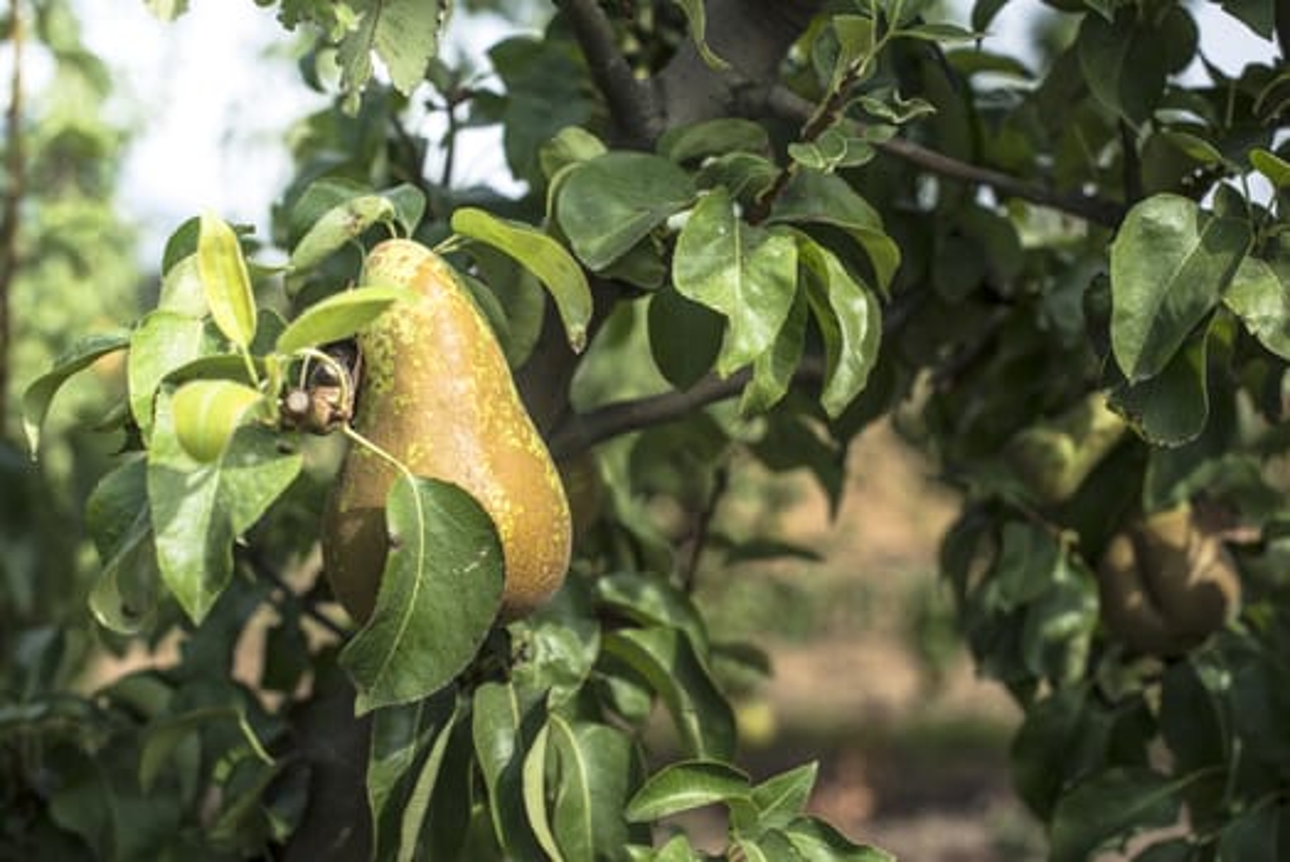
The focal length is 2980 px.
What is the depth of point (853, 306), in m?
0.966
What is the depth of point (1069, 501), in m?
1.308
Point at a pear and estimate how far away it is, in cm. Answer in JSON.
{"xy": [441, 437], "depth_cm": 89.7}
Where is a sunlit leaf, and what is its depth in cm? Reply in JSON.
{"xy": [210, 506], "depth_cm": 81.6}
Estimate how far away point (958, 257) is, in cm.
122.8
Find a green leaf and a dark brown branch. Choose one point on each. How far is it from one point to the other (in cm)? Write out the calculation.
Green leaf: pixel (427, 594), depth: about 85.9 cm
Dark brown branch: pixel (944, 163), depth: about 110.3 cm
Gap in the image plane: about 22.7 cm
Depth gap = 110.3 - 85.9 = 24.4 cm
Distance = sqrt(gap in the image plane^2 + depth gap^2) = sqrt(22.7^2 + 24.4^2) = 33.3 cm
